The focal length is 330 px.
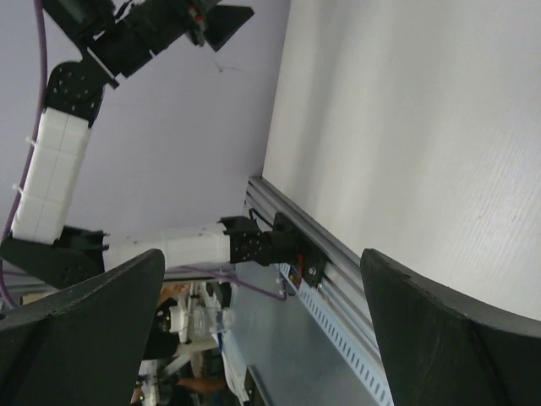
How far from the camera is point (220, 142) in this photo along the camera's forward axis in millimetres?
835

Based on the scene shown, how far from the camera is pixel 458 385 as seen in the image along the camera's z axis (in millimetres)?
74

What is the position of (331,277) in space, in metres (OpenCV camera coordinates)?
(0.100, 0.117, 0.540)

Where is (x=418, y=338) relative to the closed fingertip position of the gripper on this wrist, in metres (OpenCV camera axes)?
(0.046, 0.018, -0.056)

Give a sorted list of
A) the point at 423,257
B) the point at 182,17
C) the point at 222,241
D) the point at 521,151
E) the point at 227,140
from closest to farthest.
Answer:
the point at 521,151, the point at 423,257, the point at 182,17, the point at 222,241, the point at 227,140

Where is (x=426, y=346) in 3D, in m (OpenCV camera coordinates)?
(0.042, 0.038, 0.089)

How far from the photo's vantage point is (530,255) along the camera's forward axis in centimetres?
27.8

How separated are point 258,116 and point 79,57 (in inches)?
15.82

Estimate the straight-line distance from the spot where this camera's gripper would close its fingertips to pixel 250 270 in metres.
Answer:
0.74

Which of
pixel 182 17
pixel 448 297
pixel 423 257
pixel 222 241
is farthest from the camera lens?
pixel 222 241

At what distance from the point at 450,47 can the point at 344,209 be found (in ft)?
0.83

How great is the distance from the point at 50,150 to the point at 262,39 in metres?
0.54

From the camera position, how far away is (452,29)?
0.34 m

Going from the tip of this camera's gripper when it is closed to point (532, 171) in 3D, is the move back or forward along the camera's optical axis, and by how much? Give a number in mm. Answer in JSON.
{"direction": "forward", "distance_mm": 126}

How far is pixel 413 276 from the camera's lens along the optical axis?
10.5 cm

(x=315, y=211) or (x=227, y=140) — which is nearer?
(x=315, y=211)

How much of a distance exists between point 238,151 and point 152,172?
220 millimetres

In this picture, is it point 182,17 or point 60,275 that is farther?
point 60,275

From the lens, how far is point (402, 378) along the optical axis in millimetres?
105

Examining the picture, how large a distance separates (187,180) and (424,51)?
0.62 meters

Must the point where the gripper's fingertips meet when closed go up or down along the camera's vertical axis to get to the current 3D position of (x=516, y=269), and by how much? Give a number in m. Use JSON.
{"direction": "down", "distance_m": 0.036}

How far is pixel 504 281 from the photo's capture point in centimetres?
29.7

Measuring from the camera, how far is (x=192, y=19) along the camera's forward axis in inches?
16.11

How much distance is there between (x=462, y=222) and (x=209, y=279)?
0.77 meters

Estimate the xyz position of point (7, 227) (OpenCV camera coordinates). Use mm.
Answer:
(-351, 29, 436)

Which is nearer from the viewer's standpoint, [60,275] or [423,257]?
[423,257]

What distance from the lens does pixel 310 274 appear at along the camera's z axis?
583 millimetres
